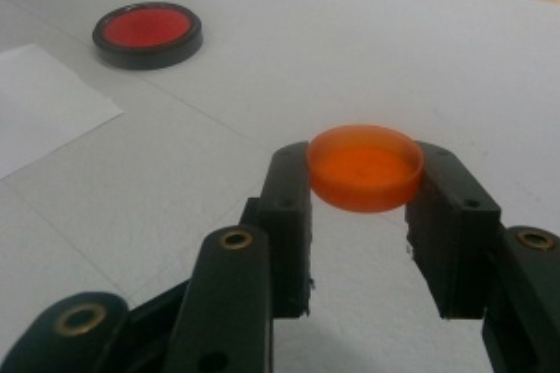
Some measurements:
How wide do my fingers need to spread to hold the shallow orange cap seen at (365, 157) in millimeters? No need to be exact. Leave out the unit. 23
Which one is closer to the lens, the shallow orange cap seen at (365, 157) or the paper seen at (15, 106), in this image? shallow orange cap
